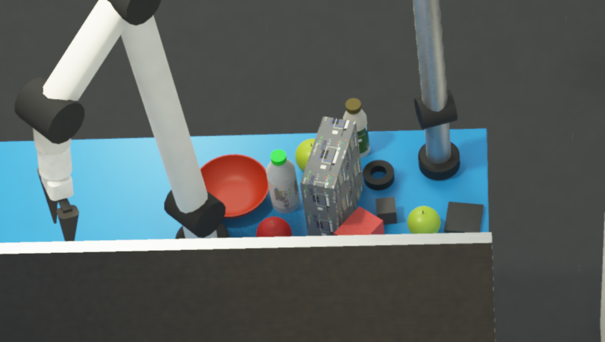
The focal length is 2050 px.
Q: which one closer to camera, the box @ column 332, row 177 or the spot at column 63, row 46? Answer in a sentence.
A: The box @ column 332, row 177 is closer.
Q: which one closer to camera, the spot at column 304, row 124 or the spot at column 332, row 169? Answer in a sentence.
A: The spot at column 332, row 169 is closer.
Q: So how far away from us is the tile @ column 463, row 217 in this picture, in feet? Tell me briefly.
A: 12.9 feet or so.
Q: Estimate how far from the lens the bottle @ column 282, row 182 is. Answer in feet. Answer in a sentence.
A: I'd say 12.8 feet.
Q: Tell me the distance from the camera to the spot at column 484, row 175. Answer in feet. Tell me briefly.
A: Estimated at 13.1 feet.
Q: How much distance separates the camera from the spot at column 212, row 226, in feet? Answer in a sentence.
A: It's 12.7 feet away.
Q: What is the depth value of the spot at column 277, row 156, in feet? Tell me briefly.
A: 12.8 feet or so.
